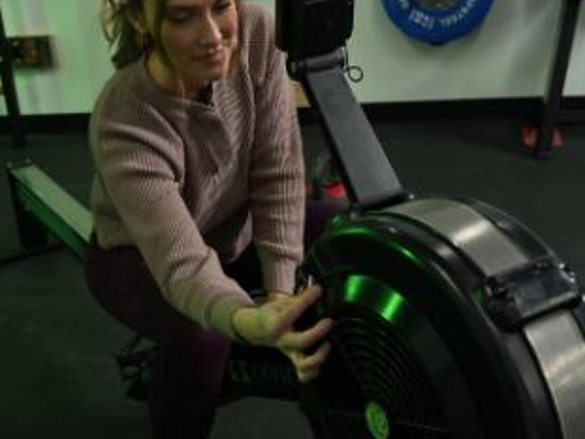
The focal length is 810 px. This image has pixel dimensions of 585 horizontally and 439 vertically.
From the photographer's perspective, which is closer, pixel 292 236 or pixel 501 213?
pixel 501 213

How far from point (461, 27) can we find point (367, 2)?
0.44 metres

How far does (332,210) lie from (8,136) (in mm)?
2925

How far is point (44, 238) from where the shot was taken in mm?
2623

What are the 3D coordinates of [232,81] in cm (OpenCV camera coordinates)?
(-9, -21, 125)

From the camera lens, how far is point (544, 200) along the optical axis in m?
2.79

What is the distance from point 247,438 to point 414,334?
997 mm

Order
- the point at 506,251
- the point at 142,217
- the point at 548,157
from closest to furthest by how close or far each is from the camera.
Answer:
the point at 506,251
the point at 142,217
the point at 548,157

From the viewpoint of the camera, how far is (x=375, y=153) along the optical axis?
42.6 inches

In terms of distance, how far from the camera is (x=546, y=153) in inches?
127

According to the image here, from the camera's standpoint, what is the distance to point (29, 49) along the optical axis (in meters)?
3.82

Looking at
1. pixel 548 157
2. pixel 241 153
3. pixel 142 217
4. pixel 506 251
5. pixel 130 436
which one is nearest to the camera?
pixel 506 251

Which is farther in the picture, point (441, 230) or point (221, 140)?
point (221, 140)

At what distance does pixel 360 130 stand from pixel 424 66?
2.70 meters

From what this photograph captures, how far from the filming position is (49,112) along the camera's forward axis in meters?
3.96

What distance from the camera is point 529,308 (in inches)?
27.2

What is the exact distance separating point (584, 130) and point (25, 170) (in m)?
2.31

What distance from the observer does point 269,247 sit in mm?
1333

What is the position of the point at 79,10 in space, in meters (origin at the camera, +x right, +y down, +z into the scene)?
(-0.98, -0.96, 3.74)

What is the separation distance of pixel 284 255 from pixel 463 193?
5.47ft

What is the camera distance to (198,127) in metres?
1.20

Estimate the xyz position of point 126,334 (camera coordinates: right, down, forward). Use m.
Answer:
(-0.44, 0.30, 2.09)

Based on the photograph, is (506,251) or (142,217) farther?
(142,217)
